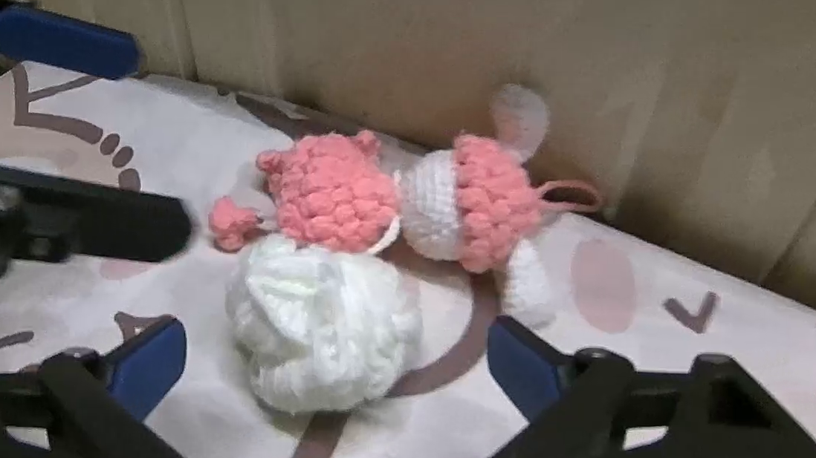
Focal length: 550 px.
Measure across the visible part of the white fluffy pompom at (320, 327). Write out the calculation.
Physical size ≈ 5.3 cm
Endpoints: (301, 412), (338, 252)
Size in the image = √((338 − 301)² + (412 − 252)²) = 164 px
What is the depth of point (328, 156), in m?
0.22
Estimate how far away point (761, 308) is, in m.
0.19
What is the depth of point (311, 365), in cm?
15.8
